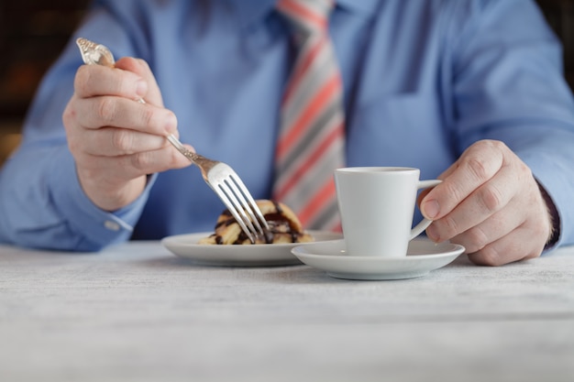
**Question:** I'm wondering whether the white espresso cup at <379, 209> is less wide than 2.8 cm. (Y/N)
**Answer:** N

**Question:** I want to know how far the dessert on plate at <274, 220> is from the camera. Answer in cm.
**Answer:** roughly 89.2 cm

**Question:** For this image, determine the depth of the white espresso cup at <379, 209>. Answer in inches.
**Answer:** roughly 30.9 in

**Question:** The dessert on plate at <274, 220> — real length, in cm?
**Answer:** roughly 7.8 cm

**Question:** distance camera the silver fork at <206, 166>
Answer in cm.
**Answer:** roughly 85.9 cm

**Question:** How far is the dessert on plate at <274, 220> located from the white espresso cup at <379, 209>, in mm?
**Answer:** roughly 130 mm

